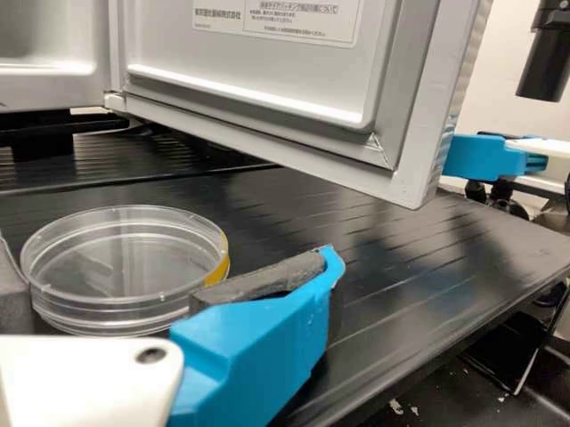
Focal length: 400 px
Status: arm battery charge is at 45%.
Query: Where along the depth axis is the dish at (120, 261), counting from the camera?
Result: about 20.8 cm
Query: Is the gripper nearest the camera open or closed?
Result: The gripper nearest the camera is open.
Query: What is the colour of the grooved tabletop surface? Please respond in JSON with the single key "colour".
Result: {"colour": "black"}
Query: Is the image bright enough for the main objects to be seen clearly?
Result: Yes, the scene is lit well enough for the main objects to be seen clearly.
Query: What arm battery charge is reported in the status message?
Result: The reported arm battery charge is 45%.
Query: In this picture, how far from the camera is the spot at (401, 258)?
Result: about 26.1 cm
